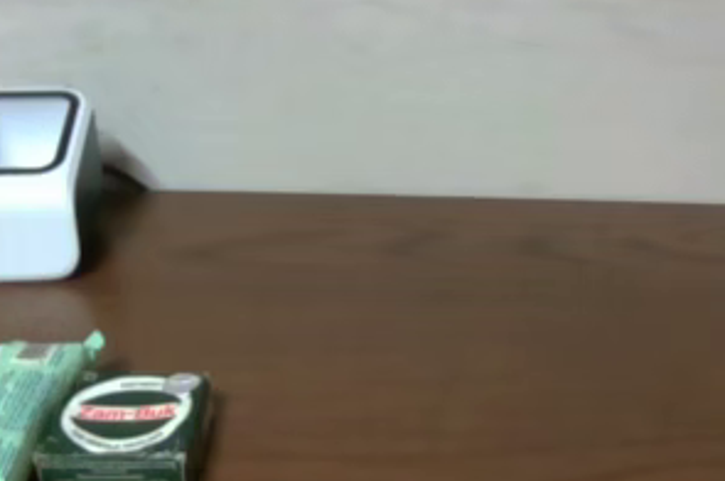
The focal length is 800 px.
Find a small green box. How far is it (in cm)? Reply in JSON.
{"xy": [119, 447], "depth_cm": 32.4}
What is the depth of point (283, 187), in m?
0.615
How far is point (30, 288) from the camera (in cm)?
48.4
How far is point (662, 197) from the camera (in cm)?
61.2
